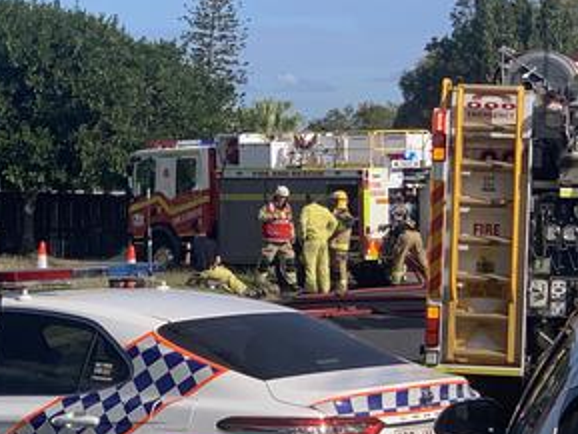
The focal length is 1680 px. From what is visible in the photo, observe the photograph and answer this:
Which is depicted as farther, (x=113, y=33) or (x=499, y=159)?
(x=113, y=33)

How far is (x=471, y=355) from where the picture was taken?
13.8 meters

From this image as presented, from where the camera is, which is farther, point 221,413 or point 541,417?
point 221,413

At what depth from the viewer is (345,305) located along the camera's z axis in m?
16.2

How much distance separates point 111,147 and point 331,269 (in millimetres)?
30530

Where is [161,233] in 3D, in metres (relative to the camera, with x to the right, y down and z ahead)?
(-3.10, 0.39, 40.95)

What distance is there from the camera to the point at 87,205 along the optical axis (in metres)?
56.8

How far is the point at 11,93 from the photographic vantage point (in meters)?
55.5

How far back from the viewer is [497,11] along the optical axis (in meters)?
71.7

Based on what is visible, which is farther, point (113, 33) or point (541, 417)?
point (113, 33)

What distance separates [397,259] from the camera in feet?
80.7

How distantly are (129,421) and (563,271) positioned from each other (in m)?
7.29

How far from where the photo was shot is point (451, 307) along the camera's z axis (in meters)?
13.7

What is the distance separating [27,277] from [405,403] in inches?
87.9

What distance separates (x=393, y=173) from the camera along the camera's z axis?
37.0m

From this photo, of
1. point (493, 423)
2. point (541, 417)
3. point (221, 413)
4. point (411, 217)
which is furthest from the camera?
point (411, 217)

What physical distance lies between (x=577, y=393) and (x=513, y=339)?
9553mm

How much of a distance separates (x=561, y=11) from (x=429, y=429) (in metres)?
67.1

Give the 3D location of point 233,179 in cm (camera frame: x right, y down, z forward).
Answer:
(-127, -86, 3828)

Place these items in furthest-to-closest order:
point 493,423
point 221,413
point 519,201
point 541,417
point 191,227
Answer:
point 191,227
point 519,201
point 221,413
point 493,423
point 541,417

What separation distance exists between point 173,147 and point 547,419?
36.8 metres

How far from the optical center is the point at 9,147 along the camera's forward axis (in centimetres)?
5493

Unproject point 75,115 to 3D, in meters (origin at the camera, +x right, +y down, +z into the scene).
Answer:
(-7.01, -3.34, 55.63)
